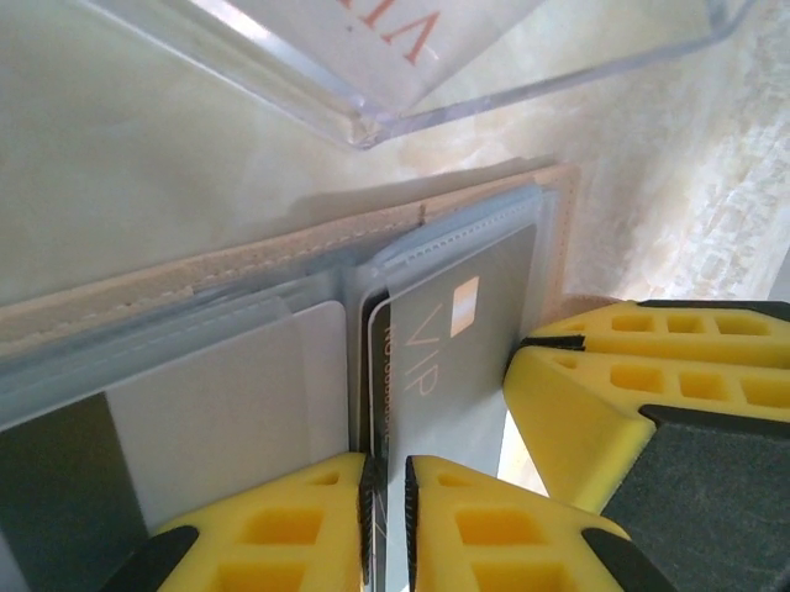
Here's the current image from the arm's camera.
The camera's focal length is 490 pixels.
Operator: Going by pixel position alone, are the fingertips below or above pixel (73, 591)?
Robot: above
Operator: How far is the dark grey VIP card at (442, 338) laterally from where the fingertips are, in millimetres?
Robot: 10 millimetres right
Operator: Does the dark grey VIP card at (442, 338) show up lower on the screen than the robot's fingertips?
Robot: no
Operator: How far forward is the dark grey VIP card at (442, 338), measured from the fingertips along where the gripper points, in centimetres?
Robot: 1.6 centimetres
